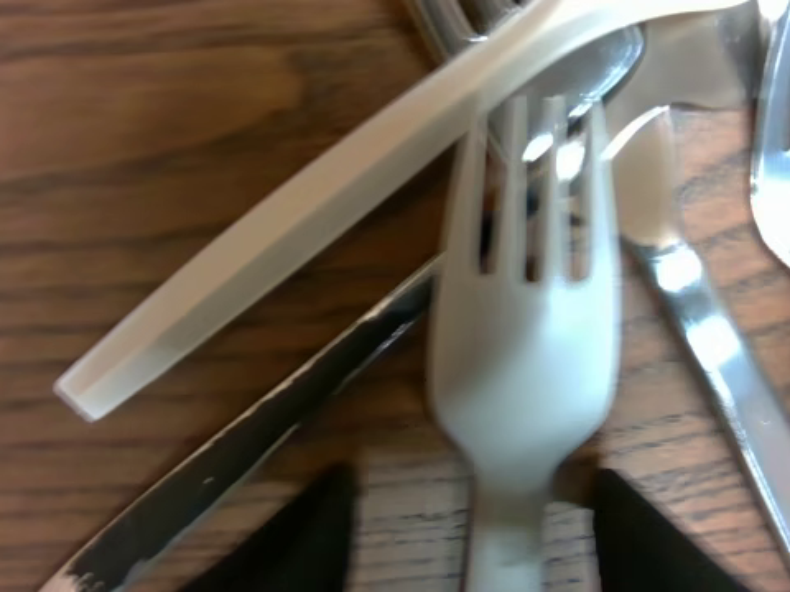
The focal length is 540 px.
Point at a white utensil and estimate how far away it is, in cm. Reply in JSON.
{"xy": [326, 198], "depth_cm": 8.3}
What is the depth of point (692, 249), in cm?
8.8
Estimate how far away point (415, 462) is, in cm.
9.8
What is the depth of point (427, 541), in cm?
10.2
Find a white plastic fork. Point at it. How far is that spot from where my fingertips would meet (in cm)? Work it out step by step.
Where the fingertips would meet: pixel (470, 487), depth ≈ 9.5 cm
White plastic fork: pixel (524, 331), depth ≈ 8.3 cm
Forward = object depth - fingertip depth = 8.3 - 9.5 = -1.2 cm
Right of the fingertips ≈ 0.8 cm
Down from the fingertips ≈ -2.9 cm
Total distance = sqrt(forward^2 + right^2 + down^2) = sqrt((-1.2)^2 + 0.8^2 + (-2.9)^2) = 3.2 cm
